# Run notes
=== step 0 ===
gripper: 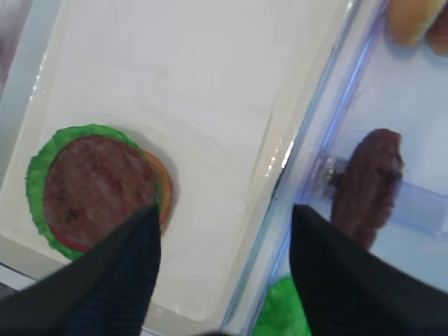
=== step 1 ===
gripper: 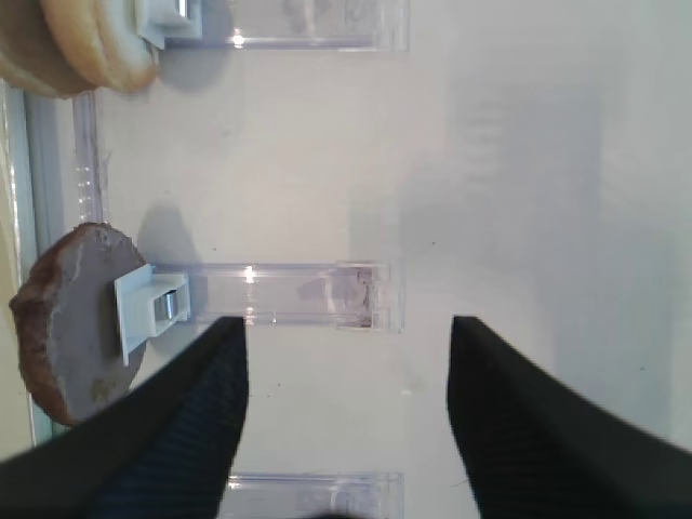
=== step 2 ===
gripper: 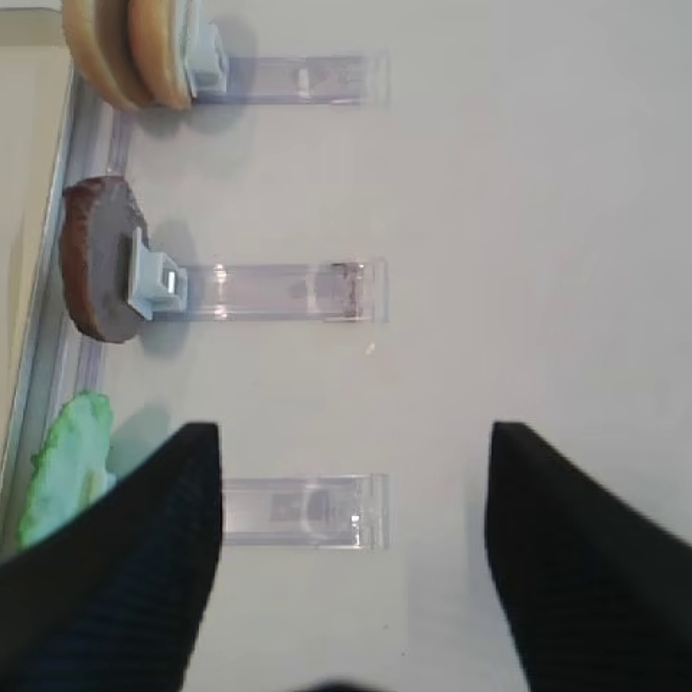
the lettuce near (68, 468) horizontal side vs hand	Left
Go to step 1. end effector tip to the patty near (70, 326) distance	150 mm
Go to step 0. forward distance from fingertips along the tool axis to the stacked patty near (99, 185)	142 mm
